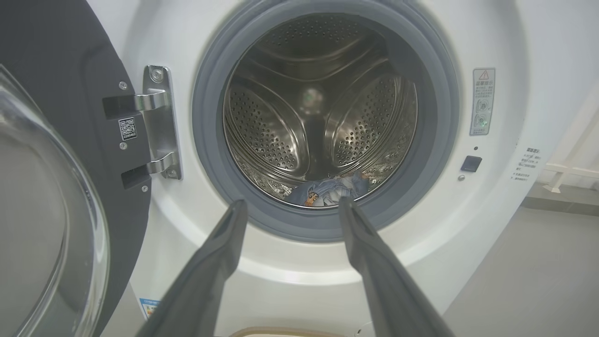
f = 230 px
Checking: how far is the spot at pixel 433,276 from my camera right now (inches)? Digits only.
14.6

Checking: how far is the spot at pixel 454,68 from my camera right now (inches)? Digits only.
9.5

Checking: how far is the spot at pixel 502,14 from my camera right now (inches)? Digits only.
8.3

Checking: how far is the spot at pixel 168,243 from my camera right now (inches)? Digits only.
12.7

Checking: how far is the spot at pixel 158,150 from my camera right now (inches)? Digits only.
10.4

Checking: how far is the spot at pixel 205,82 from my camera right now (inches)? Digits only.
9.3

